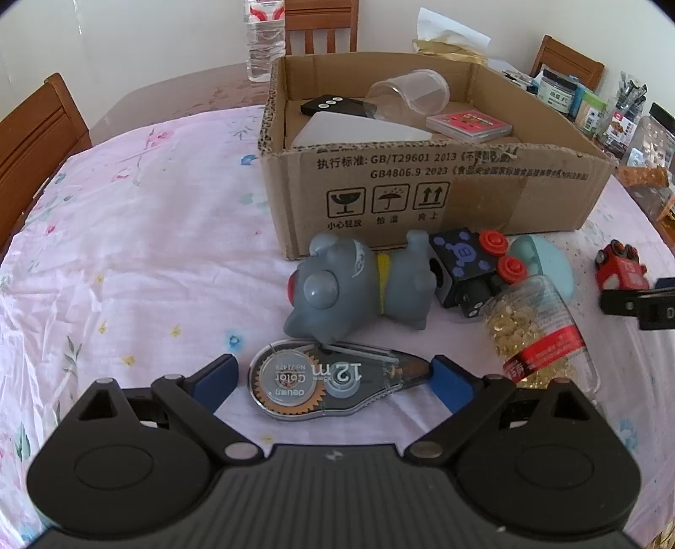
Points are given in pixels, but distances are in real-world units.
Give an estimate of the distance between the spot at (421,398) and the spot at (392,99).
roughly 240 mm
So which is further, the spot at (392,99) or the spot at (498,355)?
the spot at (392,99)
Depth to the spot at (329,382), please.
roughly 136 mm
